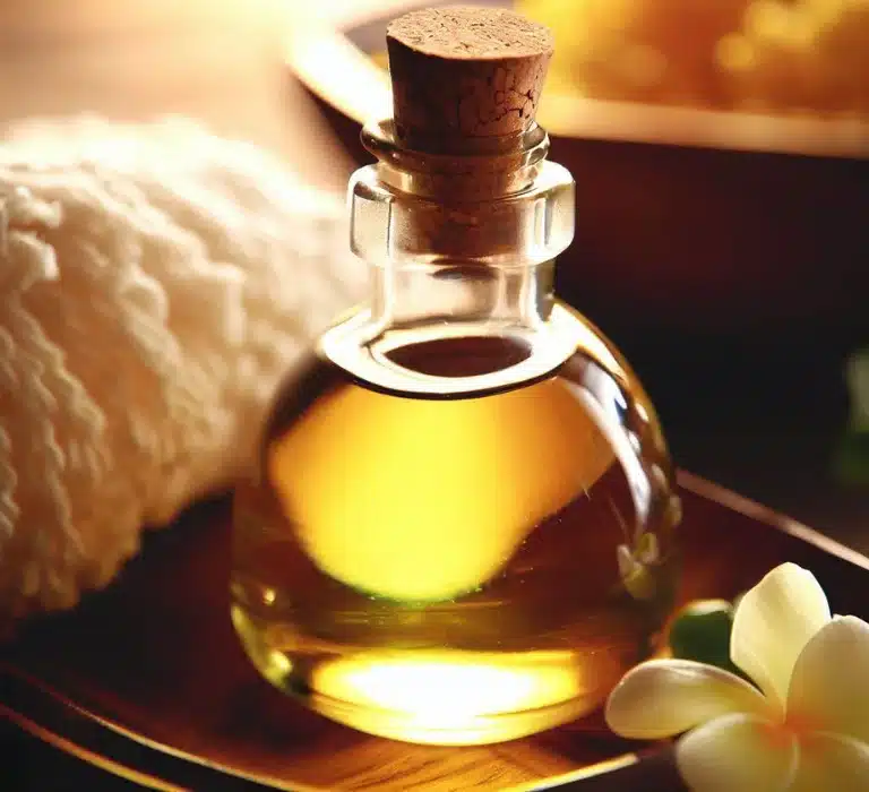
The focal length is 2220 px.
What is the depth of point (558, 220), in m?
0.348
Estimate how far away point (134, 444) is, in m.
0.389
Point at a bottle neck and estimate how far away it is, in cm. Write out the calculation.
Position in the image: (461, 233)
Edges: (352, 231), (571, 233)
Size in pixels = √((571 - 352)² + (233 - 231)²) = 219 px
True size ≈ 3.4 cm
Depth = focal length · true size / size in pixels = 2220 · 3.4 / 219 = 34.5 cm
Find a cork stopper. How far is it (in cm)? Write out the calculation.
Position in the image: (465, 76)
Edges: (393, 100), (552, 46)
Size in pixels = √((552 - 393)² + (100 - 46)²) = 168 px
True size ≈ 2.5 cm
Depth = focal length · true size / size in pixels = 2220 · 2.5 / 168 = 33.0 cm
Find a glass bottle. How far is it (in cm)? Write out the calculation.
Position in the image: (458, 438)
Edges: (447, 743), (481, 8)
Size in pixels = √((481 - 447)² + (743 - 8)²) = 736 px
True size ≈ 11.6 cm
Depth = focal length · true size / size in pixels = 2220 · 11.6 / 736 = 35.0 cm
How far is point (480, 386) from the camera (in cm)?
35.0
